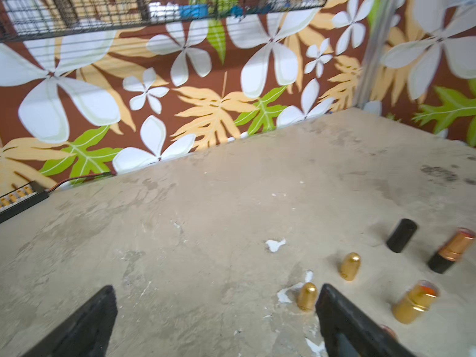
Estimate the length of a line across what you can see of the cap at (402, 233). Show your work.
True size ≈ 4.9 cm
Edge pixels: (391, 250), (412, 220)
Size in pixels = √((412 - 391)² + (250 - 220)²) = 37 px
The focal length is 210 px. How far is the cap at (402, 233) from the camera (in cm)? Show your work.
Distance from the camera = focal length × true size / size in pixels = 210 × 4.9 / 37 = 27.8 cm
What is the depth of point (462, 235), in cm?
24.1
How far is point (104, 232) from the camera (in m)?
0.371
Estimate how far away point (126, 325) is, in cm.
25.3
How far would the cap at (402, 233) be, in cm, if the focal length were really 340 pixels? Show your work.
Distance from the camera = focal length × true size / size in pixels = 340 × 4.9 / 37 = 45.0 cm
